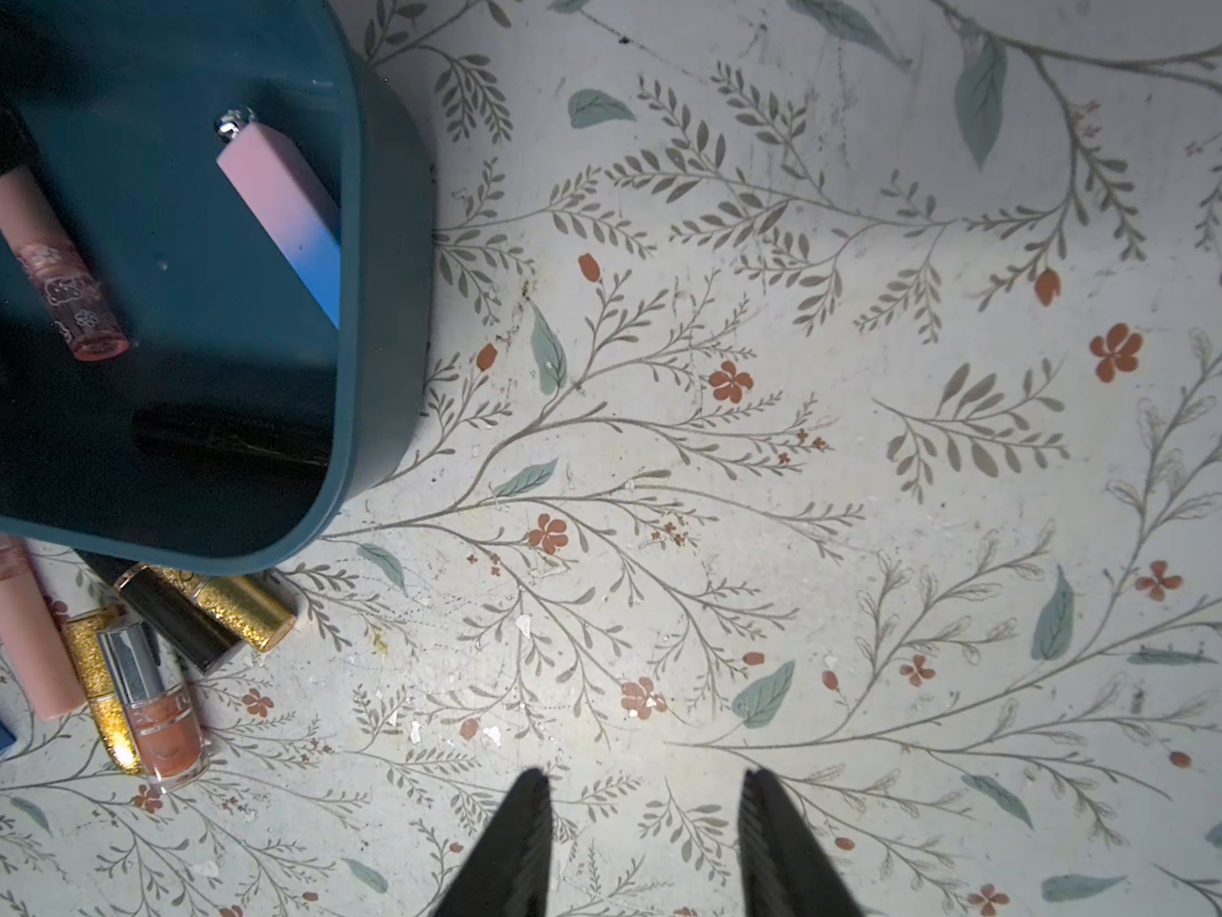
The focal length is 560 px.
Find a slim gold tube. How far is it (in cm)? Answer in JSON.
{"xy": [83, 627], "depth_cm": 24.6}
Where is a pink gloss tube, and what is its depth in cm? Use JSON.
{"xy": [16, 202], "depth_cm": 19.8}
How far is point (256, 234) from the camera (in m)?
0.21
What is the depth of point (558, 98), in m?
0.20
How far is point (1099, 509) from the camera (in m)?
0.20
